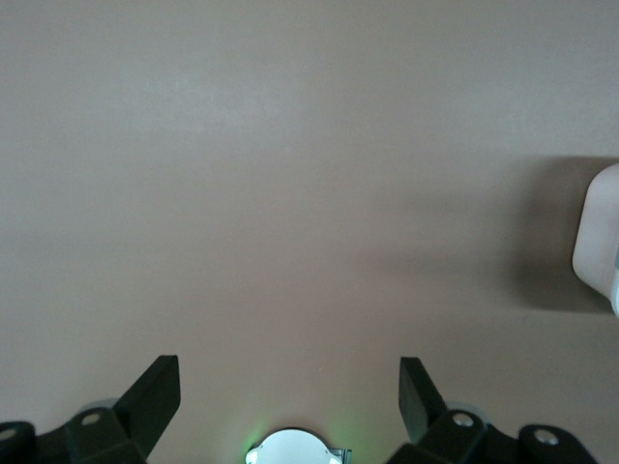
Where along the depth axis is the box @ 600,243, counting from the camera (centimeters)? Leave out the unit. 52.1
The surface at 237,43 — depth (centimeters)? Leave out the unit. 56.5
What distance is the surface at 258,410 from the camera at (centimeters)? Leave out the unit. 71.1
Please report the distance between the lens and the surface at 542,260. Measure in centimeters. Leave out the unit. 61.6
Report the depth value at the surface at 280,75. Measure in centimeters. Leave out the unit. 57.3
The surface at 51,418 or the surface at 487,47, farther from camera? surface at 51,418
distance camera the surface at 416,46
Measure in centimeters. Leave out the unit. 55.4
